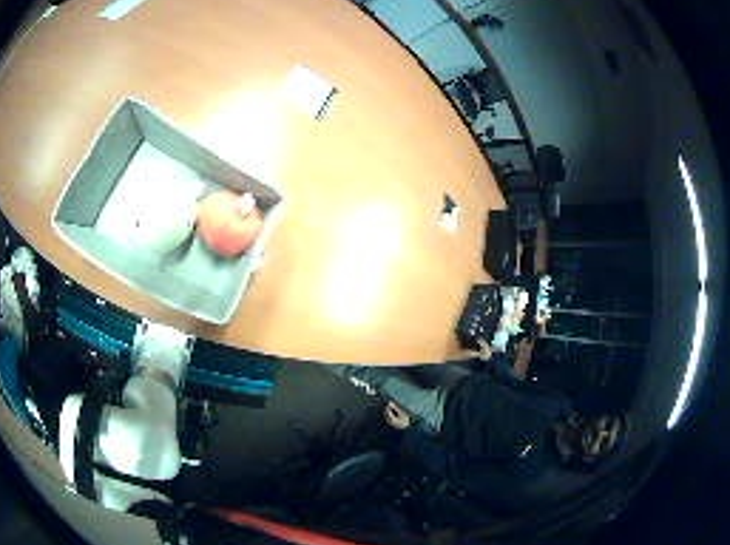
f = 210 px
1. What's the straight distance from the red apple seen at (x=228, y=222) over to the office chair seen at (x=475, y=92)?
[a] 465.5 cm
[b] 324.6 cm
[b]
